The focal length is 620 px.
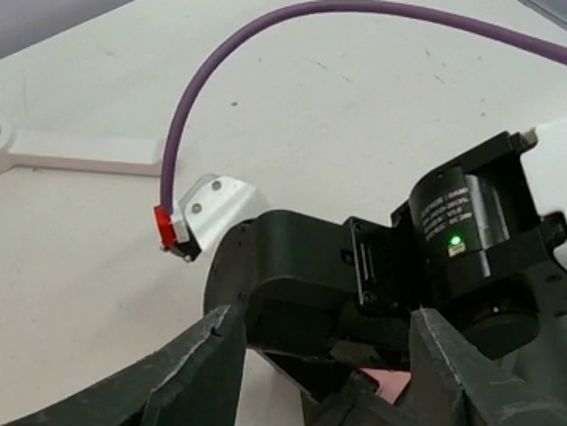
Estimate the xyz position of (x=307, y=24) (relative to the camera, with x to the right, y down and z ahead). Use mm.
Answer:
(31, -225, 748)

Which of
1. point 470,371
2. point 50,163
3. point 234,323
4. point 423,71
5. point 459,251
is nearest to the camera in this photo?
point 470,371

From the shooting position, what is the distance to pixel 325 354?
1.015 ft

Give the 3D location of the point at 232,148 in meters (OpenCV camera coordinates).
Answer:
(-0.050, -0.065, 0.636)

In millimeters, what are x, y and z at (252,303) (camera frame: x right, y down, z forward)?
(-13, 39, 269)

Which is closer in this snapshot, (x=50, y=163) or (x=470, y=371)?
(x=470, y=371)

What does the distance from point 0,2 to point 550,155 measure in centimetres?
63.3

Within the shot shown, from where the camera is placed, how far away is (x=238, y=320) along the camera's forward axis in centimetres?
14.8

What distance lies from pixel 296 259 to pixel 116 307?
310 millimetres

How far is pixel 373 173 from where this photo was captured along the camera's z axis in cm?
61.2

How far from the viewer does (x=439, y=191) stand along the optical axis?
276 mm

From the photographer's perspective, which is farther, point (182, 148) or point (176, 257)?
point (182, 148)

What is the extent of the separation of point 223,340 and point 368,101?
0.569m

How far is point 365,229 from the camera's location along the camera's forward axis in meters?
0.299

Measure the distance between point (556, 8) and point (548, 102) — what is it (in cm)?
22.3

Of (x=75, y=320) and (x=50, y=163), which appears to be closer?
(x=75, y=320)

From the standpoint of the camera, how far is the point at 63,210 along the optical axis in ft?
1.953

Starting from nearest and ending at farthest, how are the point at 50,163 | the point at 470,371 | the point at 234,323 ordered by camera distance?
the point at 470,371
the point at 234,323
the point at 50,163

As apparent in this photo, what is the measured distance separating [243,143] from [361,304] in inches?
15.40

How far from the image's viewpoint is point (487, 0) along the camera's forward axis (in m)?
0.772

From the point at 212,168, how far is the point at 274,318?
35.9 centimetres

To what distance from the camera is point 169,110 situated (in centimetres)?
66.8

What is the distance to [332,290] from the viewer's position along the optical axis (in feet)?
0.888
